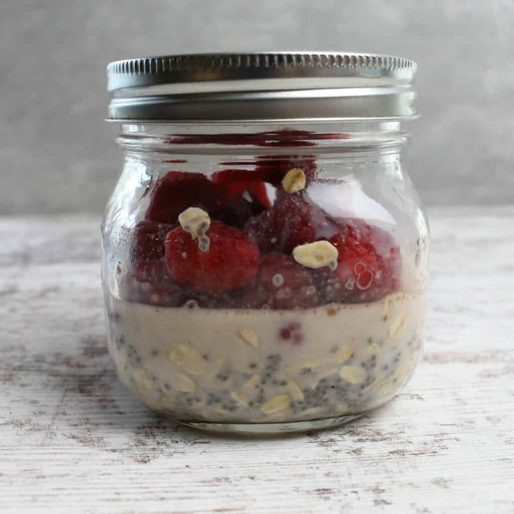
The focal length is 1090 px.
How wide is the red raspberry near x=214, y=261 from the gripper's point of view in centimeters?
~2.1 cm

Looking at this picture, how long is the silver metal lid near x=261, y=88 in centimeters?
~7.0 cm

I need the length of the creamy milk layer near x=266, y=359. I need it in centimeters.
~7.4 cm

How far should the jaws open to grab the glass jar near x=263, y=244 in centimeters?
~7.7 cm

